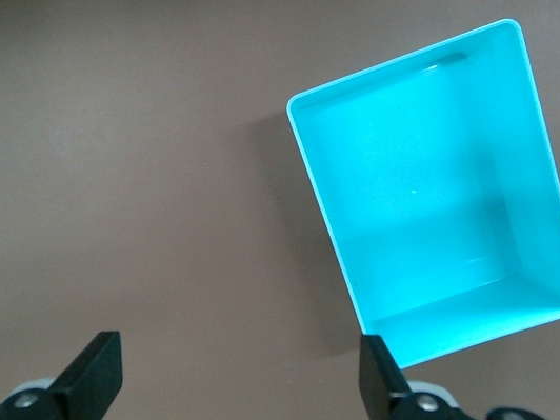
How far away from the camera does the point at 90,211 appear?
527 millimetres

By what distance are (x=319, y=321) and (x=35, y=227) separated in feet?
1.310

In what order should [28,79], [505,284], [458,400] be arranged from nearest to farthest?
1. [28,79]
2. [505,284]
3. [458,400]

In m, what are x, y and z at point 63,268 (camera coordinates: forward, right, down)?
(0.541, -0.291, 0.079)

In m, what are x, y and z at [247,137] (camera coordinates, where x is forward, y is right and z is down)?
(0.510, -0.041, -0.092)

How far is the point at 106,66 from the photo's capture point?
495mm

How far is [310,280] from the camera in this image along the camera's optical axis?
0.544 meters

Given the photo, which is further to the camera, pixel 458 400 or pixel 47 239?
pixel 458 400

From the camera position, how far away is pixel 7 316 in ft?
1.813

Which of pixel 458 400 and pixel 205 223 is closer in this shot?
pixel 205 223

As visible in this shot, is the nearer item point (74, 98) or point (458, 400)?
point (74, 98)

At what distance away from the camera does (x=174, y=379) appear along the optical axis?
570mm

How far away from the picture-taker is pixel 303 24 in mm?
486

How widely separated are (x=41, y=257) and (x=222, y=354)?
0.277m

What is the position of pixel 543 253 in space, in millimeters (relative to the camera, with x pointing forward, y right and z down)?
(473, 303, 49)

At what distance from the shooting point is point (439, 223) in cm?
53.0

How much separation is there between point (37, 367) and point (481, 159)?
661 millimetres

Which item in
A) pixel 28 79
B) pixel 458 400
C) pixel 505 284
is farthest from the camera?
pixel 458 400

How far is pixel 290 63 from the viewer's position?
495 millimetres

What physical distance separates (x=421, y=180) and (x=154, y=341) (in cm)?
41.7

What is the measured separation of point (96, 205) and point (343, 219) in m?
0.323

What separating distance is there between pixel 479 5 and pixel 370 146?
211mm

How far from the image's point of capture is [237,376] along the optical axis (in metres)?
0.570
